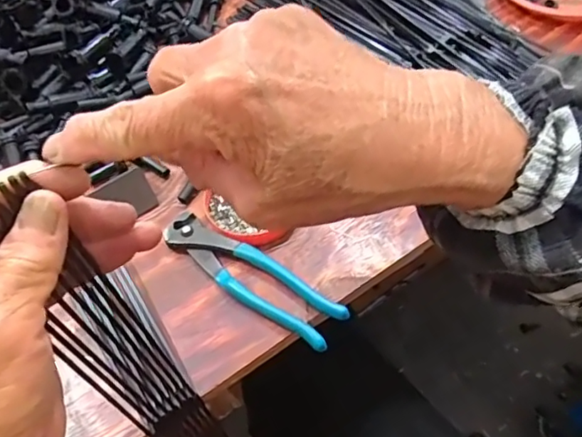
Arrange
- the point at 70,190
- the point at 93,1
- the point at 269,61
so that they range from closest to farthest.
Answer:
the point at 269,61 → the point at 70,190 → the point at 93,1

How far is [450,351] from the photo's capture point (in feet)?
3.792

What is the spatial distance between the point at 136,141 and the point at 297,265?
0.841 ft

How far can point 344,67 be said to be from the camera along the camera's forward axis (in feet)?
0.613

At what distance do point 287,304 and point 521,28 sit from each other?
16.07 inches

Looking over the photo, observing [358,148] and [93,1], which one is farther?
[93,1]

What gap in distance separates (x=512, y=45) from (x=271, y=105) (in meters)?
0.410

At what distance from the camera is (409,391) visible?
0.526 m

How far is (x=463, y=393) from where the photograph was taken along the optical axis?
1.131 m

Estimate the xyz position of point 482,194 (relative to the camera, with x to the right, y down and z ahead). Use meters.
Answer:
(0.069, -0.009, 0.192)

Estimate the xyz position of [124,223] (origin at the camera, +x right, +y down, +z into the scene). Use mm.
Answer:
(-74, 2, 239)

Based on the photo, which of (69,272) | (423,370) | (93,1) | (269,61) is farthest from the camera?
(423,370)

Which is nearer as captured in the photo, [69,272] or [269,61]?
[269,61]

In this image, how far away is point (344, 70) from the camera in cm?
18.6

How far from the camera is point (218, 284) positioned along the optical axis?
0.423 m

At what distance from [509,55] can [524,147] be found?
13.74 inches

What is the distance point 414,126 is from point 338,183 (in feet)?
0.108

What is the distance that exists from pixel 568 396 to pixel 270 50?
0.994m

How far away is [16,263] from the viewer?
198 millimetres

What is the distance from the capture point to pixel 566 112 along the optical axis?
0.647 ft

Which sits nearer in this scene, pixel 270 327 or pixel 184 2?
pixel 270 327

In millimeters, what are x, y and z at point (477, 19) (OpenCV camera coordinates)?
(184, -196, 520)

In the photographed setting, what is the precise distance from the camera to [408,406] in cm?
51.5
